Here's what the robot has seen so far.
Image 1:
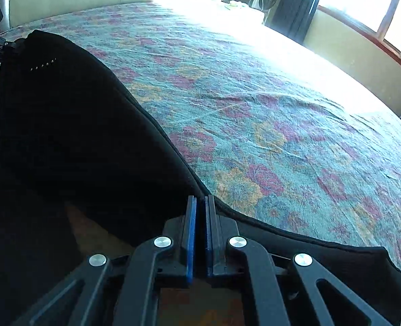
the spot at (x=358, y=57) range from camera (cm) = 182.7
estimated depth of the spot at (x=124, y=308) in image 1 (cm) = 4.6
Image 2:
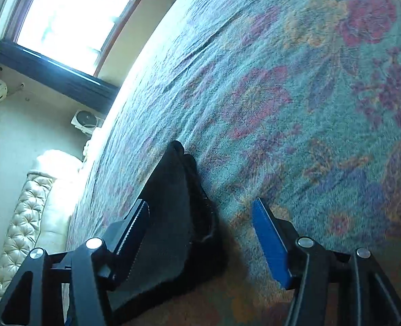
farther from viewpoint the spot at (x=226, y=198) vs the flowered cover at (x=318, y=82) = spot at (x=226, y=198)
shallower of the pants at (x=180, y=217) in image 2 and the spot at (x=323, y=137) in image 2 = spot at (x=323, y=137) in image 2
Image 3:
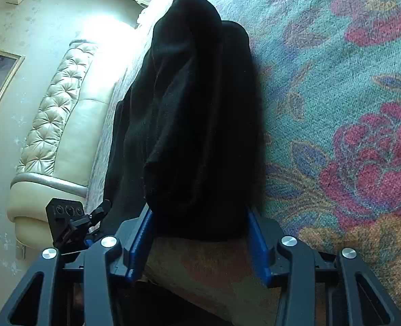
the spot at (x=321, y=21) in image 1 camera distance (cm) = 190.4
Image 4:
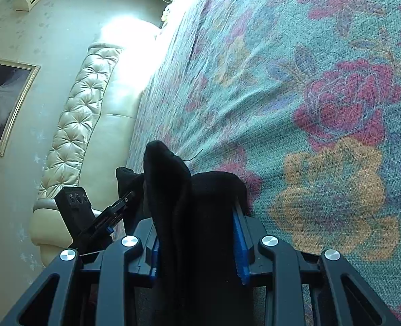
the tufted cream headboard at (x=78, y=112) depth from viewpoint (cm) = 121.4
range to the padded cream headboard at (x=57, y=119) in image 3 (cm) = 117.6
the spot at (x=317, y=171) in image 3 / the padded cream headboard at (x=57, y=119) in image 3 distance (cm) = 153.2
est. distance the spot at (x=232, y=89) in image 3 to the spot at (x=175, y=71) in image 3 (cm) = 3.6
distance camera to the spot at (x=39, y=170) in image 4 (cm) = 122.7
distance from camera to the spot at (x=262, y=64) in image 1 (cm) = 64.4
